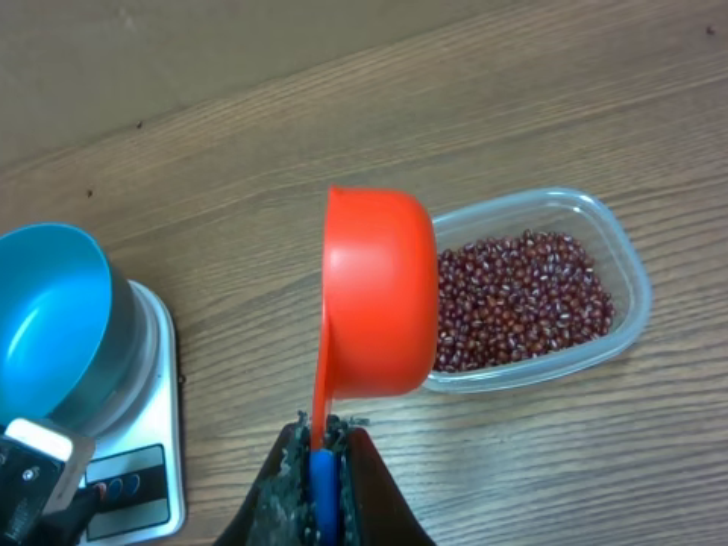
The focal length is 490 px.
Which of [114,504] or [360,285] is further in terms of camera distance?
[114,504]

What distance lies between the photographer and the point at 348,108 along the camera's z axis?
50.1 centimetres

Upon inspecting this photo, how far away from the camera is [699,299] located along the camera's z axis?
356 millimetres

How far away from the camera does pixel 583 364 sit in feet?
0.951

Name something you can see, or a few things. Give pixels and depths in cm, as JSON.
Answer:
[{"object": "smooth orange-red plastic scoop", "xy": [379, 288], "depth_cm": 9.2}]

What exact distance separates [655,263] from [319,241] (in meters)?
0.264

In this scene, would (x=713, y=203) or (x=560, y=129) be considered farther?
(x=560, y=129)

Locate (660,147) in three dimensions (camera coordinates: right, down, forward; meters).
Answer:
(0.243, -0.103, 0.414)

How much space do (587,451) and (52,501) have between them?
1.046ft

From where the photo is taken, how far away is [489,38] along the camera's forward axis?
1.658ft

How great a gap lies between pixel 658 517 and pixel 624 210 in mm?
219

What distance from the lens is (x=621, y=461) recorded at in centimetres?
32.2

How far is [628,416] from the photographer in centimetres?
33.3

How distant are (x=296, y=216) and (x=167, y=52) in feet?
0.734

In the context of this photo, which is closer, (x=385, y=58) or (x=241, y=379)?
(x=241, y=379)

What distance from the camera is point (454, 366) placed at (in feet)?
1.072

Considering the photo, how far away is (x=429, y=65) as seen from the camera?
50.5 cm

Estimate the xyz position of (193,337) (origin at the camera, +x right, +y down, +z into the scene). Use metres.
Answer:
(-0.148, 0.056, 0.421)
